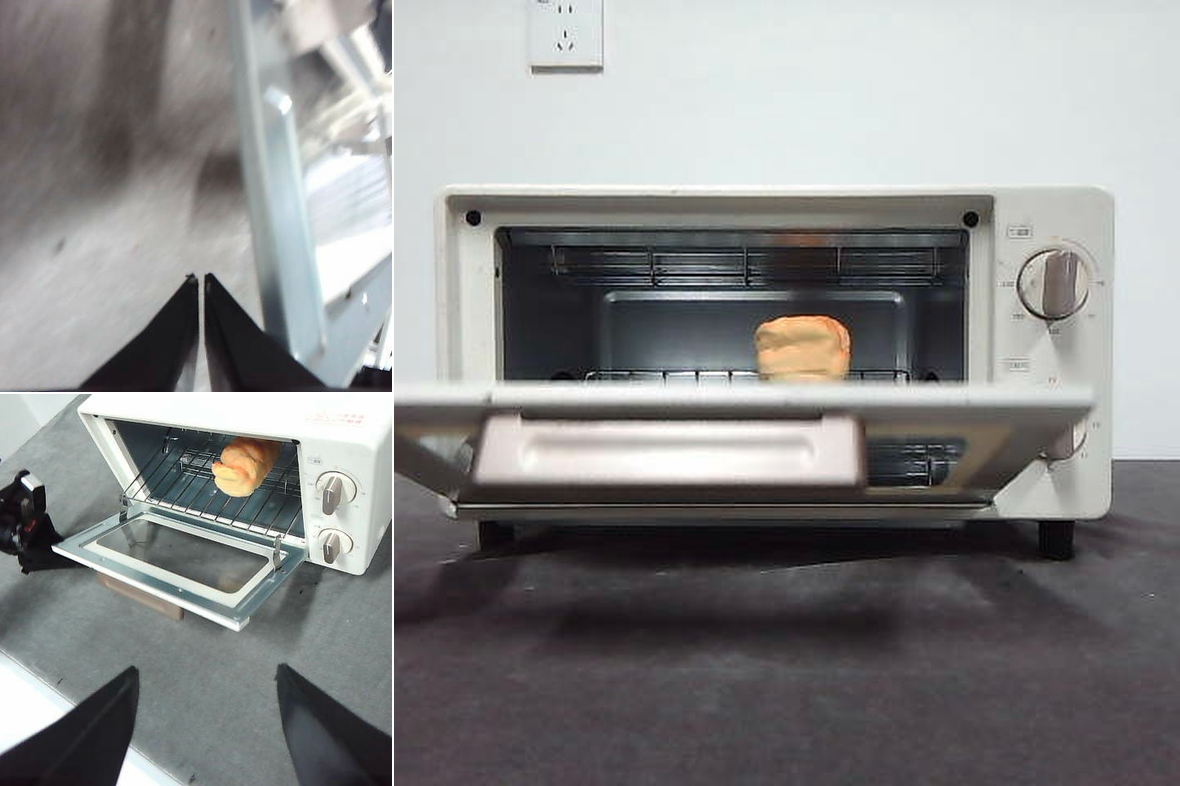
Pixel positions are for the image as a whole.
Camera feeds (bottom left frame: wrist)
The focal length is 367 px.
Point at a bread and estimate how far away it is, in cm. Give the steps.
Location: (244, 464)
Endpoints: (224, 448), (265, 477)
Span in pixels = sqrt((265 - 224)^2 + (477 - 448)^2) = 50 px
Actual span: about 5.8 cm
Depth = focal length * actual span / span in pixels = 367 * 5.8 / 50 = 42.6 cm
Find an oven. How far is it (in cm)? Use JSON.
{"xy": [380, 444], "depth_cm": 29.0}
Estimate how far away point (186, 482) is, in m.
0.612
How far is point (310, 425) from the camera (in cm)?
31.7
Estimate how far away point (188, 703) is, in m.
0.422
